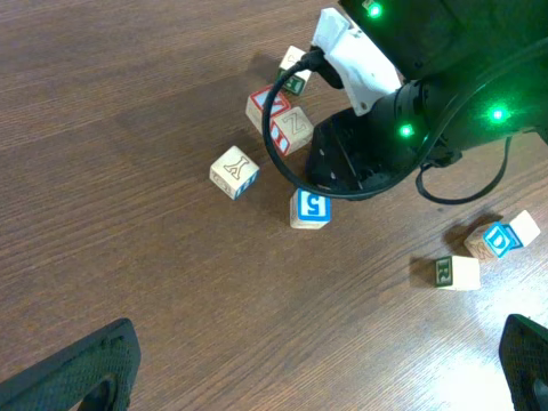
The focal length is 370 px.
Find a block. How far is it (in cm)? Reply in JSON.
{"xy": [233, 170], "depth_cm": 31.8}
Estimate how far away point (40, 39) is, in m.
0.333
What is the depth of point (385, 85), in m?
0.269
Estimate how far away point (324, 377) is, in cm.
32.2
